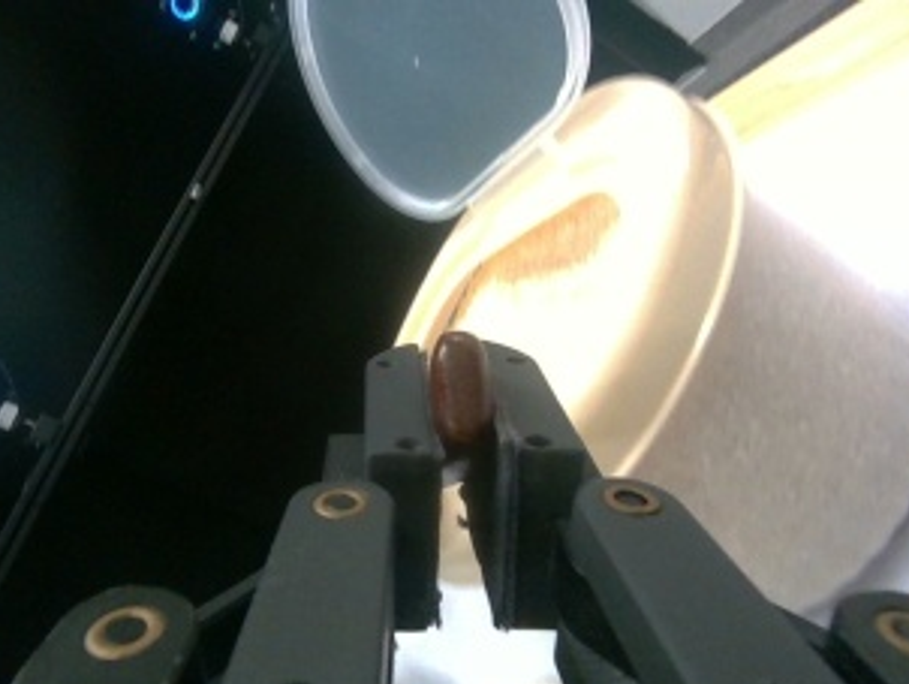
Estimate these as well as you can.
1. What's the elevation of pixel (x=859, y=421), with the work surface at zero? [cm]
around 5.6 centimetres
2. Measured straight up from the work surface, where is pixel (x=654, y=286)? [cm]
around 14.6 centimetres
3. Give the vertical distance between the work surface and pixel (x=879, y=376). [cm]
around 5.2 centimetres
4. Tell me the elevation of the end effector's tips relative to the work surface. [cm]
around 20.0 centimetres
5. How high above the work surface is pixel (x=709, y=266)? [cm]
around 13.4 centimetres
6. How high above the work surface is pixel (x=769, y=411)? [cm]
around 9.0 centimetres
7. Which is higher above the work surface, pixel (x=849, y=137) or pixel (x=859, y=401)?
pixel (x=859, y=401)
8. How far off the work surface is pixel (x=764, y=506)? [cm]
around 7.2 centimetres
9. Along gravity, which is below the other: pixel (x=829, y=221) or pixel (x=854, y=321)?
pixel (x=829, y=221)
